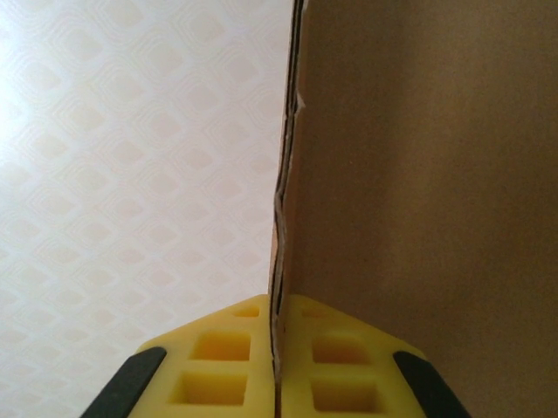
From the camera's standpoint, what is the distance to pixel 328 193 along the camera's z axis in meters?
0.122

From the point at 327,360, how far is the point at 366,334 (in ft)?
0.034

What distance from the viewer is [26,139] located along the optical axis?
0.324 m

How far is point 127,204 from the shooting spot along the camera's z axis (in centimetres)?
37.3

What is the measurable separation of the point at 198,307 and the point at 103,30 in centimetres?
33.6

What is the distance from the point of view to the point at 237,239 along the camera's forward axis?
1.380 feet

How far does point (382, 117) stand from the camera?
119 mm

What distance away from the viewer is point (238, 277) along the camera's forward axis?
0.448 metres

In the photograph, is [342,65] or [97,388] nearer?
[342,65]

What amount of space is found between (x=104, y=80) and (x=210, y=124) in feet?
0.343

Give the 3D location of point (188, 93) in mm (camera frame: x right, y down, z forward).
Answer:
(-89, -113, 333)

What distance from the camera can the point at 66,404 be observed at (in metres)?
0.500

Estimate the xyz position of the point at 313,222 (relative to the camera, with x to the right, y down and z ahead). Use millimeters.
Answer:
(12, 5, 122)

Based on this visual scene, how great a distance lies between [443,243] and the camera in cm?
13.0

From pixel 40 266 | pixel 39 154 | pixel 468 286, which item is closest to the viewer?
pixel 468 286

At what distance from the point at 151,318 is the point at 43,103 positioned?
0.286 metres

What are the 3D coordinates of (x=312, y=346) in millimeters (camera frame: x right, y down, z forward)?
(7, 27, 68)

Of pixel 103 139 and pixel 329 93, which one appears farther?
pixel 103 139

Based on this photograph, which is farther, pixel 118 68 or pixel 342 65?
pixel 118 68

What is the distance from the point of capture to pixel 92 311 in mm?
430

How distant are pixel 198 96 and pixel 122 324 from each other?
1.028 feet

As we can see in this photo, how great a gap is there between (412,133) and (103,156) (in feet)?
1.047

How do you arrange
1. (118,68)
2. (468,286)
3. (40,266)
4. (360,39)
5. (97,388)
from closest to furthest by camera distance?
(360,39)
(468,286)
(118,68)
(40,266)
(97,388)
